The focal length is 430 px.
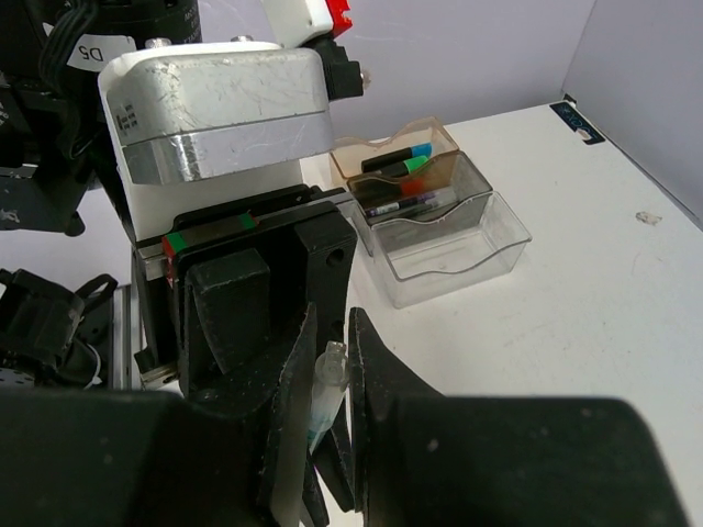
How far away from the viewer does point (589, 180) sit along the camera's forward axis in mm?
560

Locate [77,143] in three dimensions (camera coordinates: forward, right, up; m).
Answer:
(0.178, -0.115, 0.053)

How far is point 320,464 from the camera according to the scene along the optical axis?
0.551 feet

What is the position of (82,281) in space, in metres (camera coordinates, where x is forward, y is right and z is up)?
(0.505, -0.319, -0.014)

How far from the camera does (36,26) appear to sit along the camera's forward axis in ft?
0.454

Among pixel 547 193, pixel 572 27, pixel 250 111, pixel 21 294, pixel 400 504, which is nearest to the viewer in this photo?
pixel 400 504

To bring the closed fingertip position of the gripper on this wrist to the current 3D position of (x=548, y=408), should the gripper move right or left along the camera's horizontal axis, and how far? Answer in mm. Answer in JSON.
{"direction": "right", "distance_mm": 22}

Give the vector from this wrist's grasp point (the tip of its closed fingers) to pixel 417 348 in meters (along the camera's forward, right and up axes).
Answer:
(0.292, 0.074, -0.064)

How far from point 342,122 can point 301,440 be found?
2.143ft

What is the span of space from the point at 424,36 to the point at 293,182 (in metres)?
0.577

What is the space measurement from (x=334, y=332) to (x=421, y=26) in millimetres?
582

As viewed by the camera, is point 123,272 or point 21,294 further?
point 123,272

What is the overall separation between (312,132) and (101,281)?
0.488 meters

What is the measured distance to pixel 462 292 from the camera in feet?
1.566

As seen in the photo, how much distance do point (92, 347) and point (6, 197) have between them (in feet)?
1.031

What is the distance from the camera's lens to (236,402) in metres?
0.071

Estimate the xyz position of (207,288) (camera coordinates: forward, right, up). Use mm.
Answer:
(110, -37, -5)

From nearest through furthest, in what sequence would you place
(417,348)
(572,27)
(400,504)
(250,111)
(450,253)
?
1. (400,504)
2. (250,111)
3. (417,348)
4. (450,253)
5. (572,27)

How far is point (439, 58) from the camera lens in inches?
25.52

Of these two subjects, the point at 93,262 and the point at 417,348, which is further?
the point at 93,262

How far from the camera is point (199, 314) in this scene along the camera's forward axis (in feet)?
0.383

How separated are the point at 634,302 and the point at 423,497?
526mm

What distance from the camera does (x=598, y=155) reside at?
586mm

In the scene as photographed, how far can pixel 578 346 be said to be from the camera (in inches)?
17.16

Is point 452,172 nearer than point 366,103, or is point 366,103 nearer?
point 452,172

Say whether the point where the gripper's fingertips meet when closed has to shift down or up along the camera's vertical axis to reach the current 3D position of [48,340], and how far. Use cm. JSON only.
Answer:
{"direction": "down", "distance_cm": 4.2}

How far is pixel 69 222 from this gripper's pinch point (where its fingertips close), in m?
0.142
